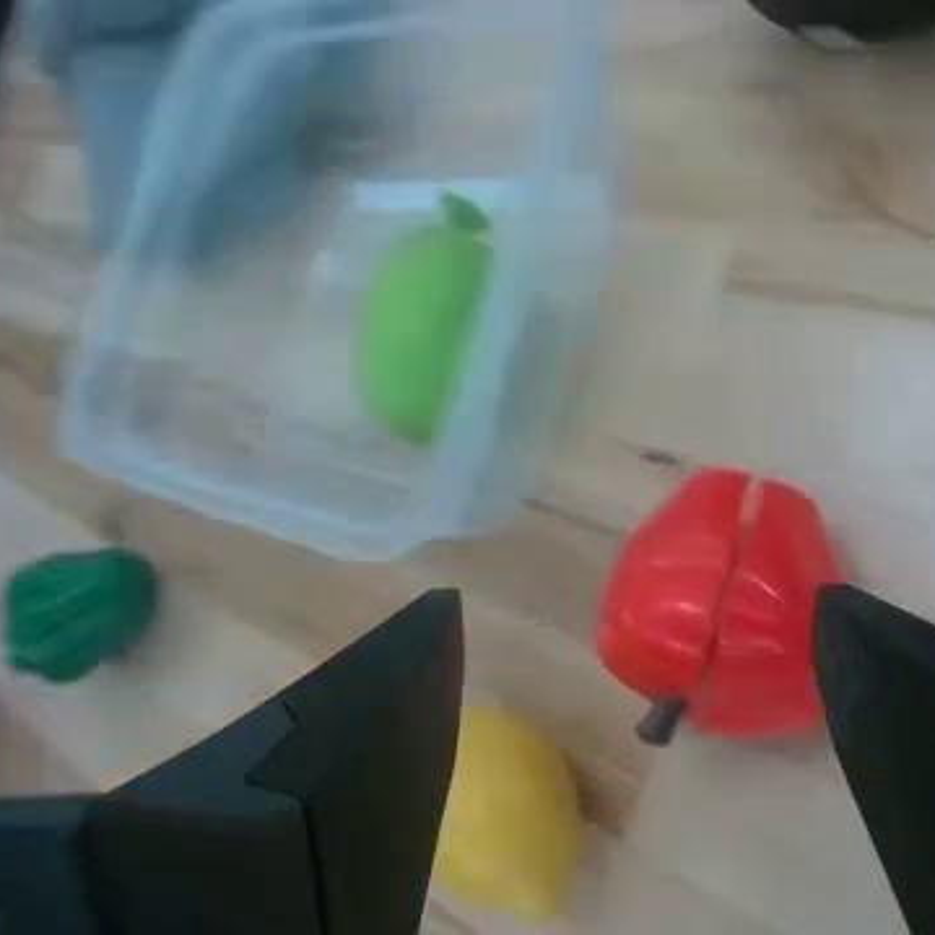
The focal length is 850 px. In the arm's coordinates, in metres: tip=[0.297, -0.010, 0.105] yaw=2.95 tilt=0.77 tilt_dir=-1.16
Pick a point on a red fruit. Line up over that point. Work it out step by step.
Red fruit: pixel (715, 632)
Where the gripper would land: (793, 646)
Error right in the image ≈ -0.015 m
Error up in the image ≈ 0.003 m
Image right, in the arm's axes = (cos(yaw), sin(yaw)) = (cos(2.95), sin(2.95)) = (-0.982, 0.190)
Image up, in the arm's axes = (-sin(yaw), cos(yaw)) = (-0.190, -0.982)
Move = error right × image right + error up × image up = -0.015 × (-0.982, 0.190) + 0.003 × (-0.190, -0.982) = (0.014, -0.006) m
Goal = tip + move = (0.297, -0.010) + (0.014, -0.006) = (0.311, -0.016) m
Distance to move = √(0.014² + (-0.006)²) = 0.015 m
Lined up before the move (within 0.02 m)? 0.015 < 0.02, so yes
